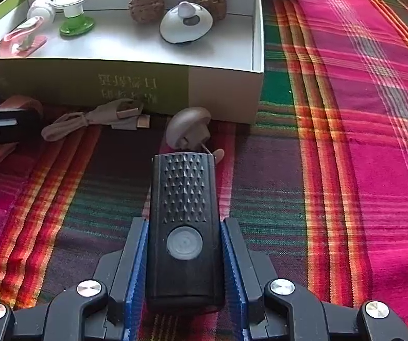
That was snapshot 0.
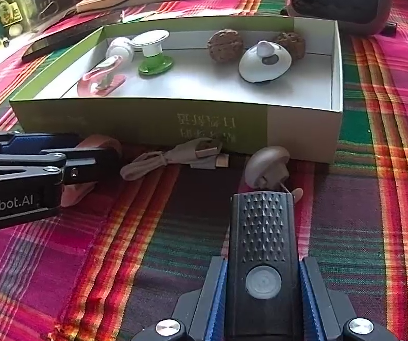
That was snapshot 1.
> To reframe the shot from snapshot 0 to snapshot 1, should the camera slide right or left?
Left.
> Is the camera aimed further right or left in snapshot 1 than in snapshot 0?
Left.
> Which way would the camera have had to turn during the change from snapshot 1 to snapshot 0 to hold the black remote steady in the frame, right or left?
Left.
